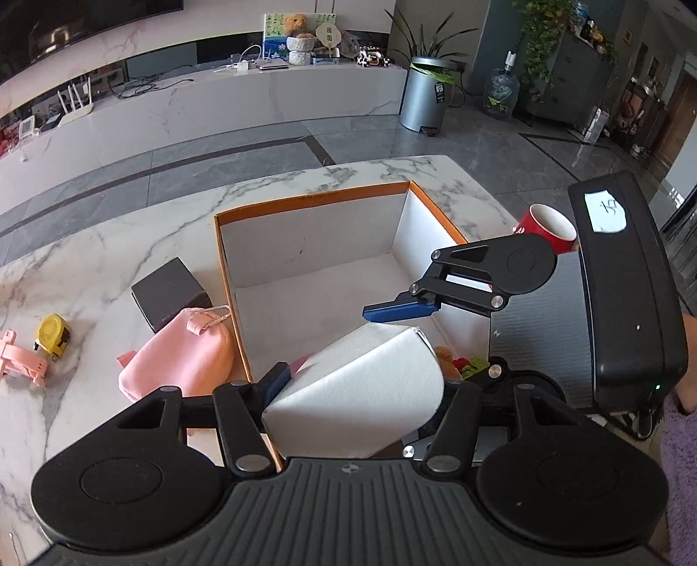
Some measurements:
- Which has the larger depth value, point x=467, y=436 or point x=126, y=266? Answer in a sentence.
- Measured from the camera, the farther of point x=467, y=436 and point x=126, y=266 is point x=126, y=266.
- which one closer to camera, point x=309, y=290 or point x=435, y=175? Answer in a sentence.
- Of point x=309, y=290 and point x=435, y=175, the lower depth value goes to point x=309, y=290.
- At what distance from the camera does point x=172, y=274 appear in meters? Answer in a sentence.
- Point x=172, y=274 appears at a camera distance of 0.329 m.
